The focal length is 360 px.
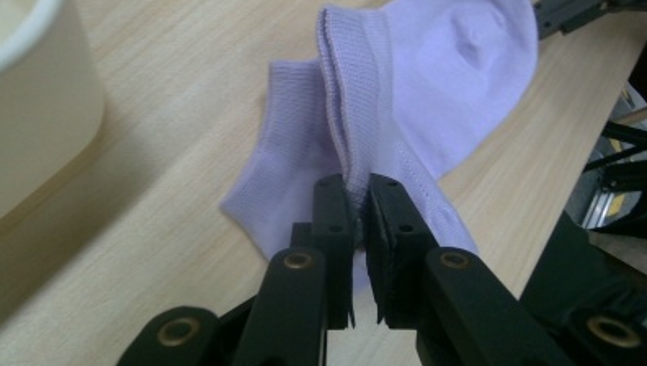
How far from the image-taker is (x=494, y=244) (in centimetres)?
19.0

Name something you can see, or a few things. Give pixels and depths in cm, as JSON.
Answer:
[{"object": "sock", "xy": [430, 90], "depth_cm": 17.6}]

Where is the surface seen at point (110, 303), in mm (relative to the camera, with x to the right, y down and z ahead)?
(-72, 40, 118)

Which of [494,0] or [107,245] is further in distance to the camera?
[494,0]

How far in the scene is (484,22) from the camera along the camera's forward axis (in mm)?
190

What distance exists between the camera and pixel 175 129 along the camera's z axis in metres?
0.13

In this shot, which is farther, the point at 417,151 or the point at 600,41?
the point at 600,41

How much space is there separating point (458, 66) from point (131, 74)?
15.3cm

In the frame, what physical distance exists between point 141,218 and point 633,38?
352 mm

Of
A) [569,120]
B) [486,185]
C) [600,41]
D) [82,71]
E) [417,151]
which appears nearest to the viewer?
[82,71]

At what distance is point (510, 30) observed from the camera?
193mm

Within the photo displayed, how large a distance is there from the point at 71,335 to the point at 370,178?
0.354 feet

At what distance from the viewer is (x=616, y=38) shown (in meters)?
0.26

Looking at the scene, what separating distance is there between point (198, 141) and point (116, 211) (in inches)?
1.49

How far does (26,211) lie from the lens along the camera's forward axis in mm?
112

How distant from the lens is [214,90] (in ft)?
0.46

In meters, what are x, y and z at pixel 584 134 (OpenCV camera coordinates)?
(0.169, -0.031, 0.230)

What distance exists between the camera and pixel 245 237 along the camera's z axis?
0.14 meters
